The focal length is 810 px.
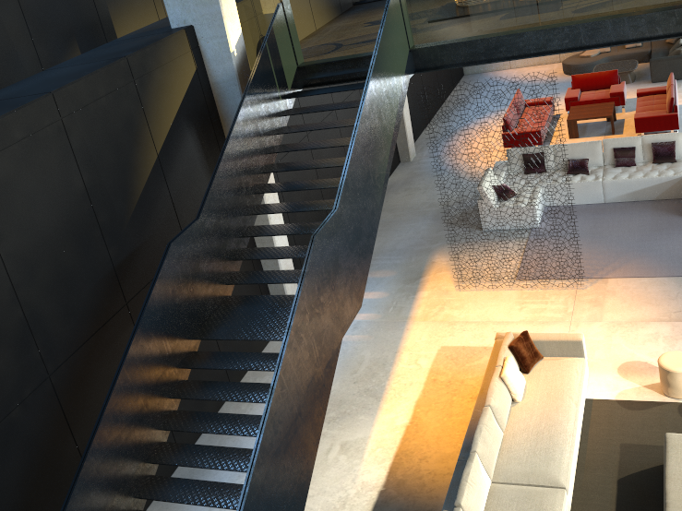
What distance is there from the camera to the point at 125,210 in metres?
9.37

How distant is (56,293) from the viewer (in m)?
8.35

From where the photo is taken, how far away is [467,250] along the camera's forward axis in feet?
45.2

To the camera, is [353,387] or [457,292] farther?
[457,292]

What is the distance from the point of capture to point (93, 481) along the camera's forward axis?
24.8 feet

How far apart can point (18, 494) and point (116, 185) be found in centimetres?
340

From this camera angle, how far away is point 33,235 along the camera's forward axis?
8.05m

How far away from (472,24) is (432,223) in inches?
227

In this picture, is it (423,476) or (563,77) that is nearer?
(423,476)

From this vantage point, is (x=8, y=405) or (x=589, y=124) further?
(x=589, y=124)

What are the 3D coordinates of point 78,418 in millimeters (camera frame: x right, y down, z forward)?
(-2764, 1706, 8637)

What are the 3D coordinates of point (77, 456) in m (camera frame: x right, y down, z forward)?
(-2.76, 2.08, 8.60)

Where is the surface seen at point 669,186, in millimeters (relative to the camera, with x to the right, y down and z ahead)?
(5467, -1161, 13667)

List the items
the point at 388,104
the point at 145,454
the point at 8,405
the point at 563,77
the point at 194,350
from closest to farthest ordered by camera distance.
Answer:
the point at 8,405 → the point at 145,454 → the point at 194,350 → the point at 388,104 → the point at 563,77

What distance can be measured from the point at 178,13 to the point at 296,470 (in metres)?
6.43

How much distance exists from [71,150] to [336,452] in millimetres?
4646

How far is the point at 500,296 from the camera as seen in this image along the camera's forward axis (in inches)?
481

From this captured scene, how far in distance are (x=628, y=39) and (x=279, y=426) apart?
21.5 ft

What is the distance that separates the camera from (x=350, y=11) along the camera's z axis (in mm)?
15513

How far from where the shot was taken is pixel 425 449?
9.56 metres

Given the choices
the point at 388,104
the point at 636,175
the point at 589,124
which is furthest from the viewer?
the point at 589,124

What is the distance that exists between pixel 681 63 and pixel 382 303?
432 inches

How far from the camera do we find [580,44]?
33.8 ft
